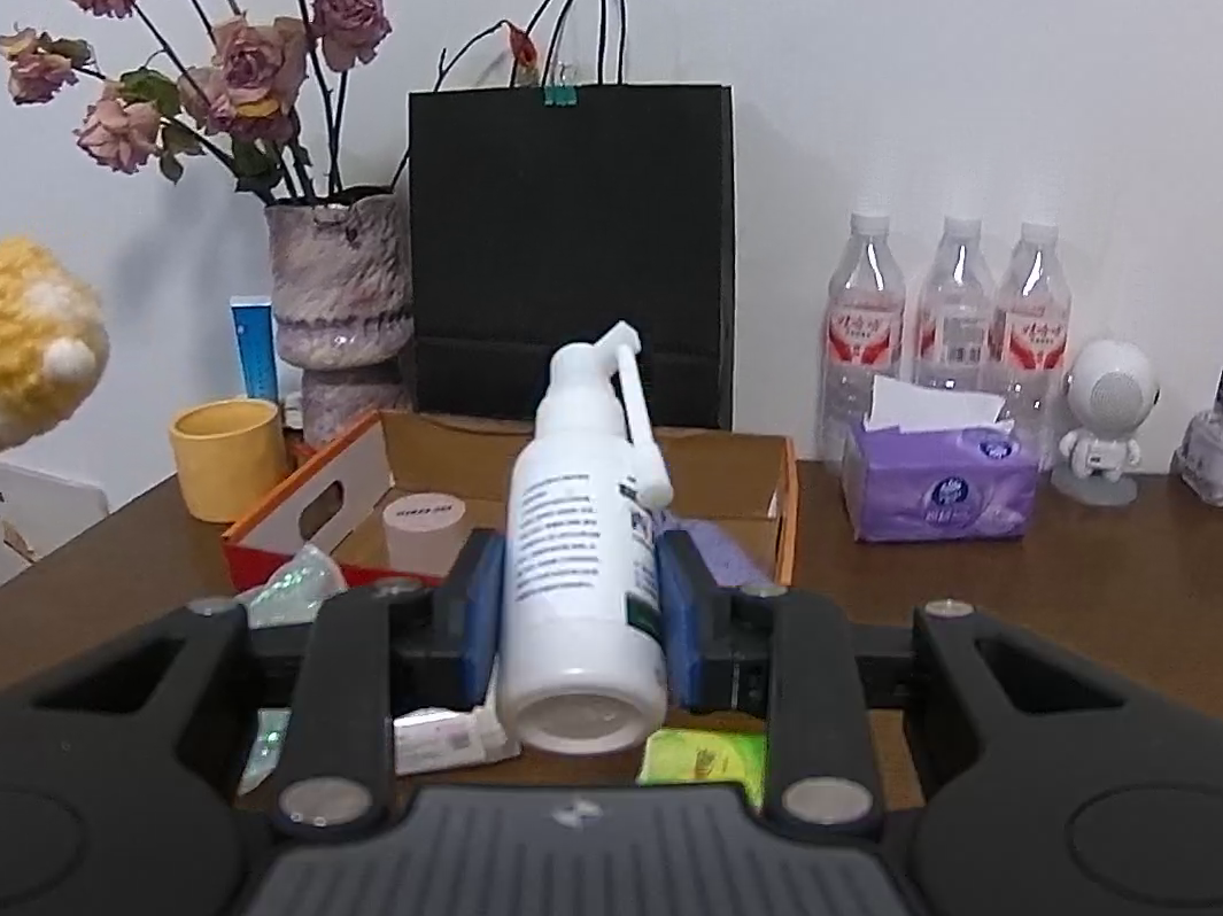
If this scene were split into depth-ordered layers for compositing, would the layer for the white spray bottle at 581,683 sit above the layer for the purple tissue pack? Yes.
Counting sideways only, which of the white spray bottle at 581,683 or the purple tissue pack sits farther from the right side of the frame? The white spray bottle.
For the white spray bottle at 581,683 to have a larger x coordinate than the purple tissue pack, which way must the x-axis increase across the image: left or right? Left.
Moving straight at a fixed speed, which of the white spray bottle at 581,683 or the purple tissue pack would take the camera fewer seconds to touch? The white spray bottle.
